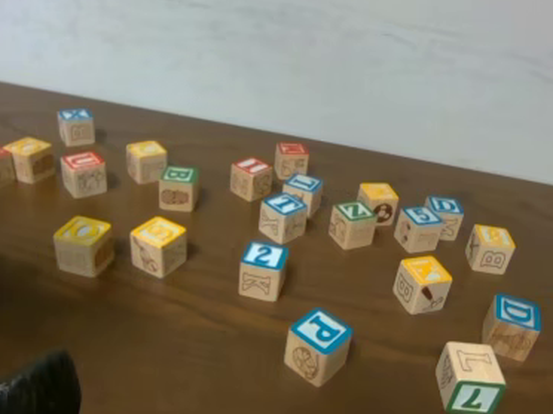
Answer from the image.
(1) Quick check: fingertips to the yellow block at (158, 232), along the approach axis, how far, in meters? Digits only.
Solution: 0.250
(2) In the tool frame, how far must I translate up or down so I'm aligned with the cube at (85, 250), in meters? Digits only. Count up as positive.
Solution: -0.091
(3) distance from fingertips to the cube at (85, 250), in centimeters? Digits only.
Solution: 29.2
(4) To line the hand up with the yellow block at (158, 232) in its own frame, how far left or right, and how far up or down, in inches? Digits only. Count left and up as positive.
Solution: [4.7, -3.5]
